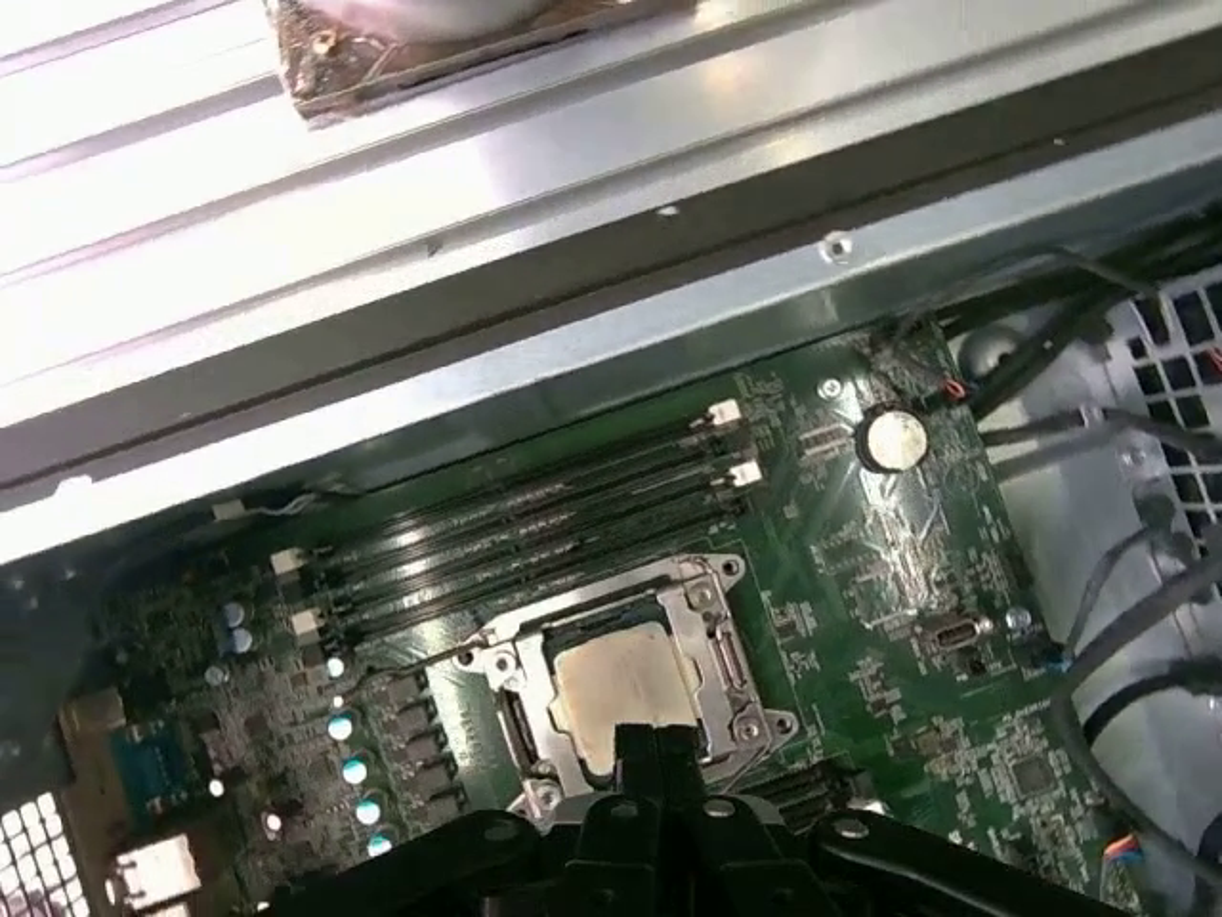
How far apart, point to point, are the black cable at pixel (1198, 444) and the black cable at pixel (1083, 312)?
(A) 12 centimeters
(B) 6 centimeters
B
